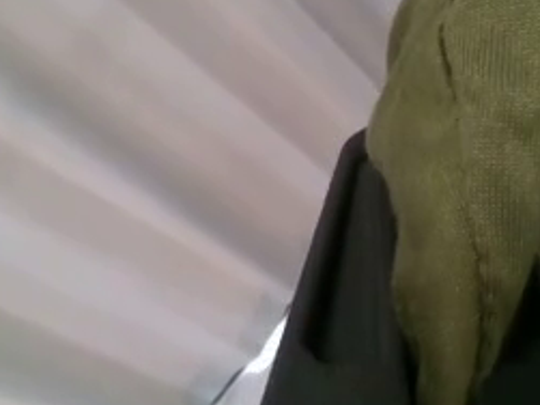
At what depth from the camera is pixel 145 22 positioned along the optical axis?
45.83 inches

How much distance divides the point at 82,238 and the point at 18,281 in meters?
0.126

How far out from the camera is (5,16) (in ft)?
3.485

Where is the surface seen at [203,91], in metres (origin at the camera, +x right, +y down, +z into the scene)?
(-0.115, -0.199, 1.266)

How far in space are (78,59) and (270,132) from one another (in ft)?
1.279

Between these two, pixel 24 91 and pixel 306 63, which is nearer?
pixel 24 91

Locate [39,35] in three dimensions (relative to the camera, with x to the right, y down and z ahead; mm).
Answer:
(-347, -255, 1098)

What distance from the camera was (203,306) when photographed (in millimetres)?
1472

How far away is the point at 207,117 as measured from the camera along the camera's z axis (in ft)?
4.259

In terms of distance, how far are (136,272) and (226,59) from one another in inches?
17.16

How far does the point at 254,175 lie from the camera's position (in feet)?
4.610

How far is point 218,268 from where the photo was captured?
144.0 centimetres

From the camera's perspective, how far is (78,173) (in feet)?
4.005

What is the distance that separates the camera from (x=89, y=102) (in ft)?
3.881

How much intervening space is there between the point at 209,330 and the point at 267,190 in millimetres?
323

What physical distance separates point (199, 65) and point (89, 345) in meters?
0.576

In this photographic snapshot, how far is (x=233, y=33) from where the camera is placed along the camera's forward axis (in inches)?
49.15

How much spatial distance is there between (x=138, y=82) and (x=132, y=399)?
2.128 feet

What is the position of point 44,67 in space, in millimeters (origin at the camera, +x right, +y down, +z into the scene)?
(-347, -210, 1122)
